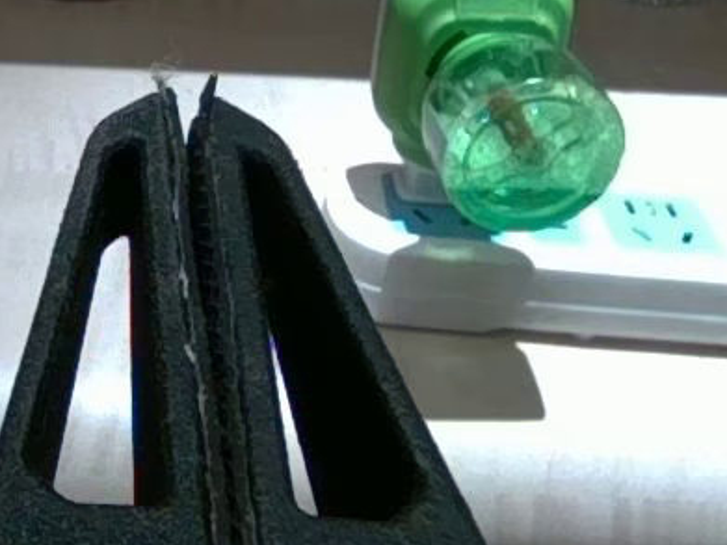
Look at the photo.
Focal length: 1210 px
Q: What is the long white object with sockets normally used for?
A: It is used to supply electricity to several plugged-in devices at once.
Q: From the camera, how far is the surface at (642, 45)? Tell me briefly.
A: Around 55.8 centimeters.
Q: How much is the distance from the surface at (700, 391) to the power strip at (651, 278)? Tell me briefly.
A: Estimated: 3.6 centimeters.
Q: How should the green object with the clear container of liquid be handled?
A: Gently, avoiding spilling the liquid.
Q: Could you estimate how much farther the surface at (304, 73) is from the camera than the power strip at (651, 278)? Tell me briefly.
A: 12.3 centimeters, approximately.
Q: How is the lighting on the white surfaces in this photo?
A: It is very bright, so parts of the white surfaces look washed out.
